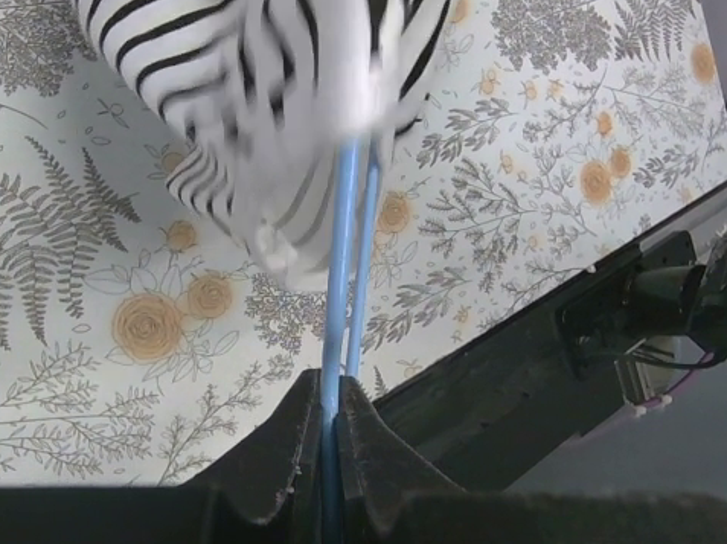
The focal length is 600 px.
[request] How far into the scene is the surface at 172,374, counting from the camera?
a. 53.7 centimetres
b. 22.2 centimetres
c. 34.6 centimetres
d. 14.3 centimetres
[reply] c
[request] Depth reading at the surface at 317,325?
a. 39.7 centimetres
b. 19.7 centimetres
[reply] a
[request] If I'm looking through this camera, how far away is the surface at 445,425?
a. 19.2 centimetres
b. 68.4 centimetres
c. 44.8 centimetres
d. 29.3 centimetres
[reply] c
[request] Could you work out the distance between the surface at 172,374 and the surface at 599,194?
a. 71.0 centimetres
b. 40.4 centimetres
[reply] b
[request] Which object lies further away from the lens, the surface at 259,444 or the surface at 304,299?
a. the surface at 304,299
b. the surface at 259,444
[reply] a
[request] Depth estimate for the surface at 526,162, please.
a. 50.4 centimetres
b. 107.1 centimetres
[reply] a
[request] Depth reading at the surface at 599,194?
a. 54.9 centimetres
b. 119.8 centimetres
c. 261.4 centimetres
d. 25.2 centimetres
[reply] a
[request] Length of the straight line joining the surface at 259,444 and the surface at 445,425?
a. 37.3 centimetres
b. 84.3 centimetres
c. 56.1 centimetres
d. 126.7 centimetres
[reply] a
